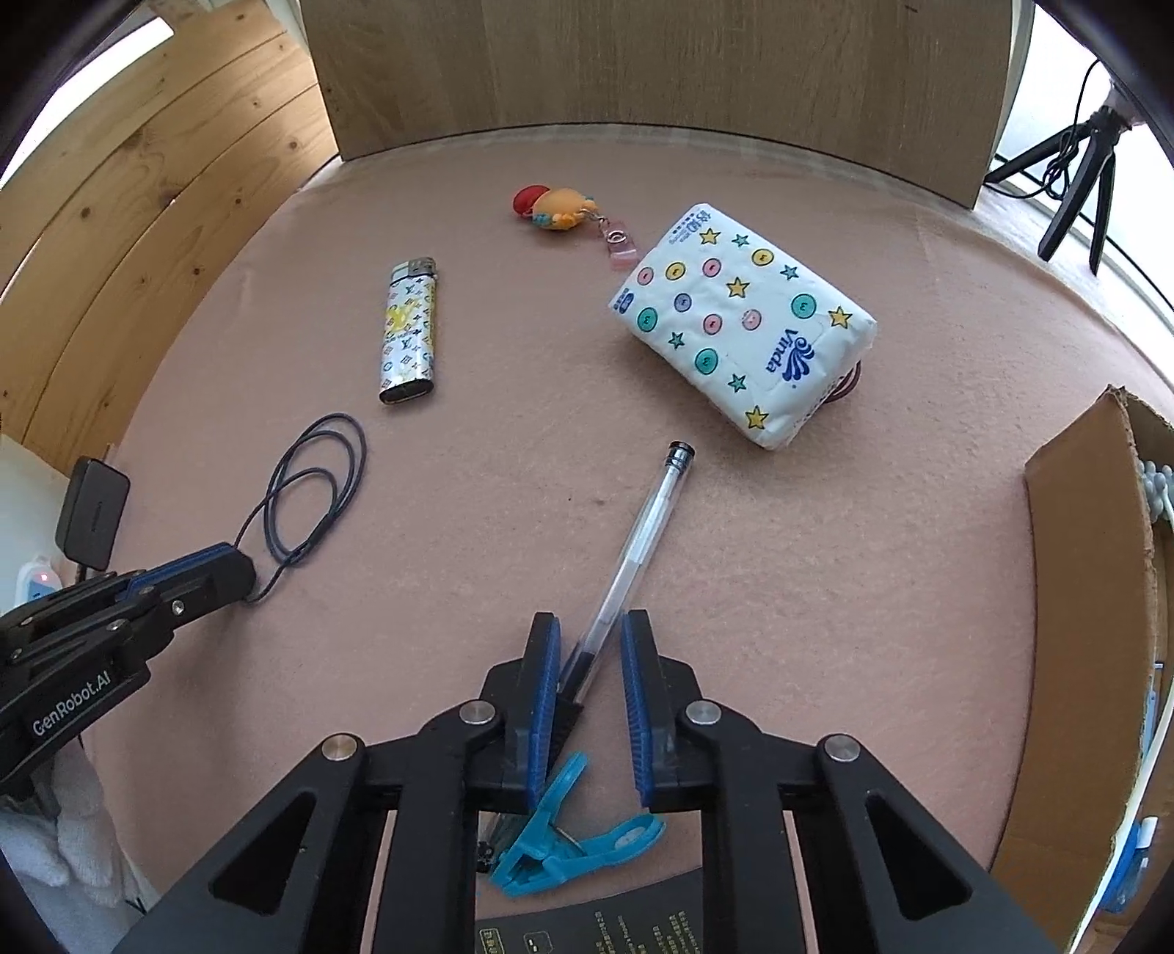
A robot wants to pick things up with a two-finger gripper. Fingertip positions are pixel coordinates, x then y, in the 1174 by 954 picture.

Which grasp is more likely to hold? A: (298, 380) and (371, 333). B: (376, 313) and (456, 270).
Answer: B

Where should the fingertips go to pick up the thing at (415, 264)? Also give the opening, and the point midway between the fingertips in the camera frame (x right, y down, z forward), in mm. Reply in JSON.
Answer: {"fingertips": [[371, 341], [459, 310]], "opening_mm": 44, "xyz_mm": [-77, -81, 176]}

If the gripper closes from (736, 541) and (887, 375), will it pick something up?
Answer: No

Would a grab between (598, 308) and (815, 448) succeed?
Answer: Yes

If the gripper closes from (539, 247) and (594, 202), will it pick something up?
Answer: Yes

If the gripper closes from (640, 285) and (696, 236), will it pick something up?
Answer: No

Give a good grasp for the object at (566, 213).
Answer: [[522, 259], [601, 193]]

